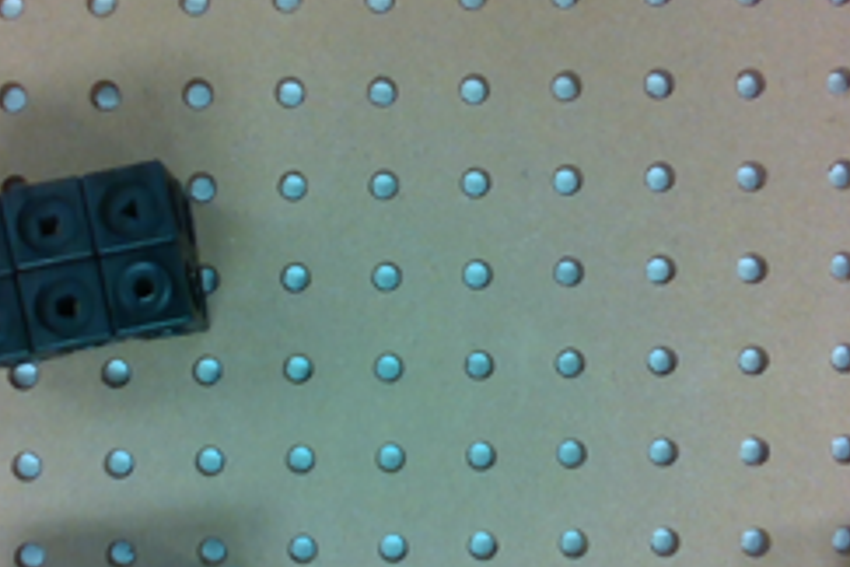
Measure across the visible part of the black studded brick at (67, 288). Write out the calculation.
Actual size ≈ 4.0 cm
Edge pixels: (49, 183), (78, 345)
Size in pixels = √((78 - 49)² + (345 - 183)²) = 165 px
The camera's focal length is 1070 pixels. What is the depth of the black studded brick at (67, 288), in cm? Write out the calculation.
Distance from the camera = focal length × actual size / size in pixels = 1070 × 4.0 / 165 = 25.9 cm
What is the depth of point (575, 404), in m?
0.30
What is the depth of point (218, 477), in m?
0.30
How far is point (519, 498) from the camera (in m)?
0.30
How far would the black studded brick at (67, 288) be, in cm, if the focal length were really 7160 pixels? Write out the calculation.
Distance from the camera = focal length × actual size / size in pixels = 7160 × 4.0 / 165 = 173.6 cm
